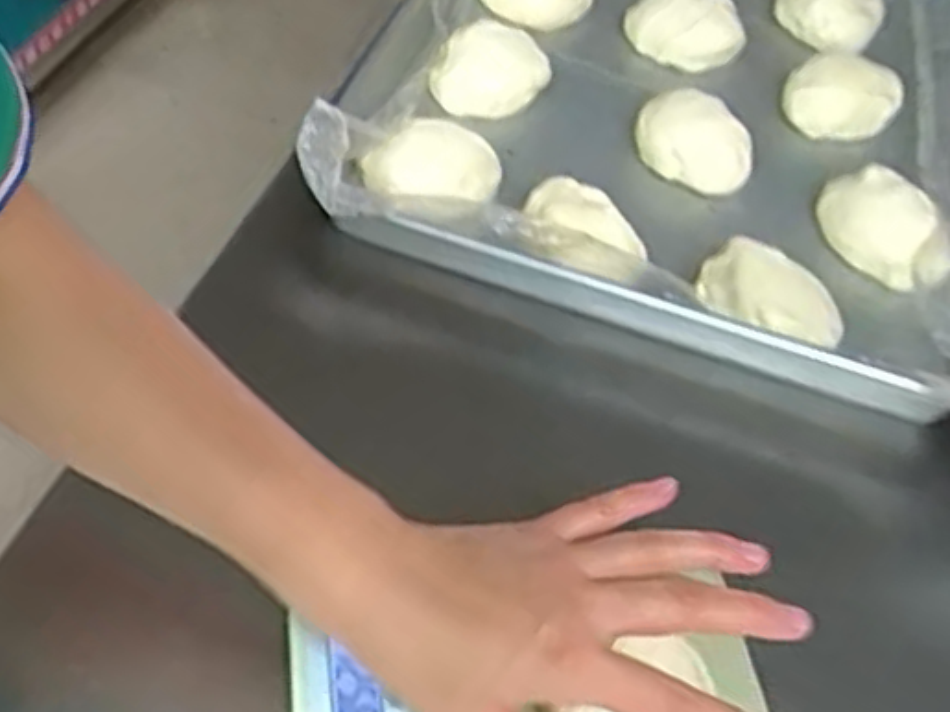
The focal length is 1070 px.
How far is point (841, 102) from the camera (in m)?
0.728
